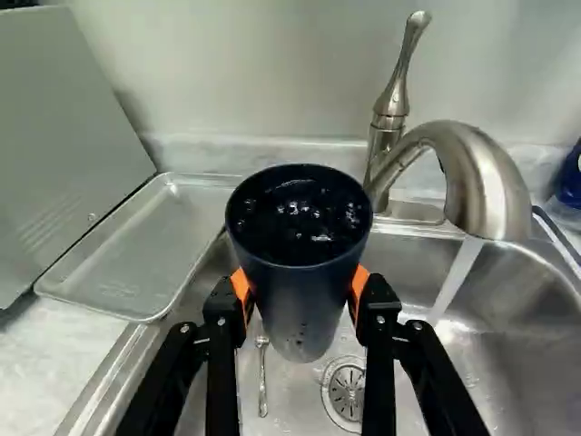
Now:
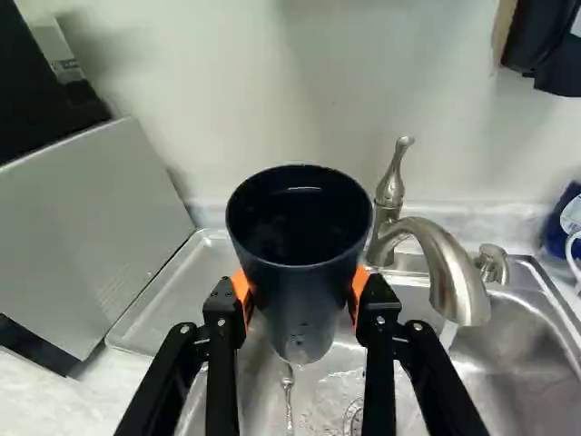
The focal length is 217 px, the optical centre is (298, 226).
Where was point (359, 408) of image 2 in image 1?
[339, 367]
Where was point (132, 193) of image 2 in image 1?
[64, 107]
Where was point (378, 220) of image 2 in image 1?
[373, 149]
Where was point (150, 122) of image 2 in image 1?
[93, 26]
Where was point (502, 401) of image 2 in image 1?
[493, 362]
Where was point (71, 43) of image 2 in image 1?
out of view
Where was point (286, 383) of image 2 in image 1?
[261, 342]
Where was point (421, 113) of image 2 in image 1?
[435, 13]
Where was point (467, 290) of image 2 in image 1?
[504, 194]
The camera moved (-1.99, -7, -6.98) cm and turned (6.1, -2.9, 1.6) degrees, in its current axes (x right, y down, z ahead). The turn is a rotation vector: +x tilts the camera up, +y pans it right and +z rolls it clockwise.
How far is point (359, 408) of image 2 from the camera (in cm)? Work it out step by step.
Match in image 1: (339, 367)
Lens distortion: small
With the camera's turn undone = (339, 367) rotated by (-6.1, 2.9, -1.6) degrees = (359, 403)
Parallax in y = 403 - 408 = -5 px, too small to triangulate
Depth by eye ≈ 45.4 cm
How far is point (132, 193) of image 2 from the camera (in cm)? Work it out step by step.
Match in image 1: (64, 107)
Lens distortion: too large to triangulate
Depth by eye ≈ 42.0 cm
